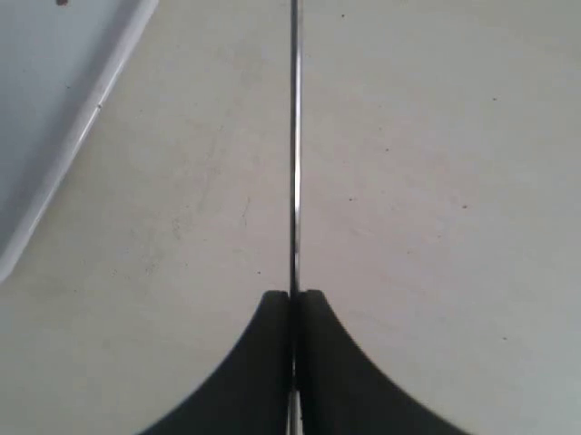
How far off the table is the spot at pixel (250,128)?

0.0 in

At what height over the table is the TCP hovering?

3.0 in

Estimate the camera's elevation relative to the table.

7.9 in

